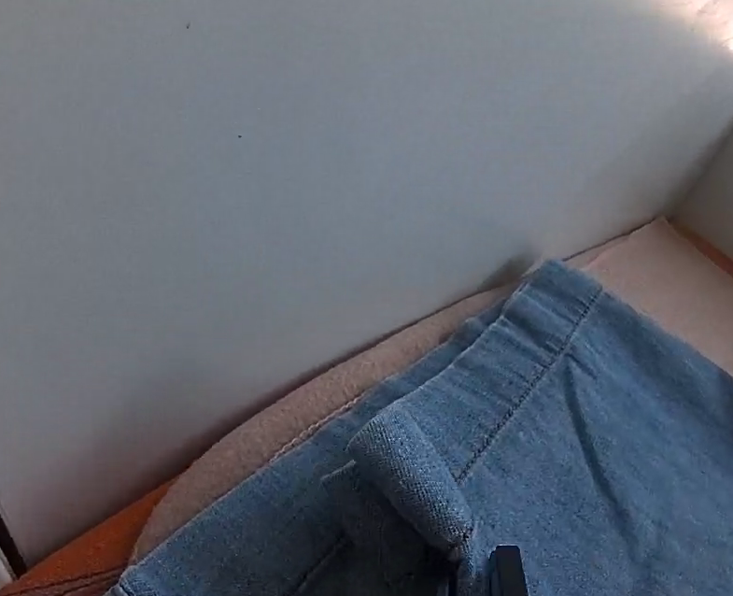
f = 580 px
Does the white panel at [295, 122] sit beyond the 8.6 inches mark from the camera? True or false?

false

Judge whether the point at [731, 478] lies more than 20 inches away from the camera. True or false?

false

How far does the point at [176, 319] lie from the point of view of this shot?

approx. 4.9 inches

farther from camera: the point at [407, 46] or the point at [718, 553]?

the point at [718, 553]

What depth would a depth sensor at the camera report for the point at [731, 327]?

approx. 13.7 inches

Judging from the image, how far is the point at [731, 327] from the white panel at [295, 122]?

approx. 14.2 inches

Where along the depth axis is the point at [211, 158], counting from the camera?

approx. 4.1 inches

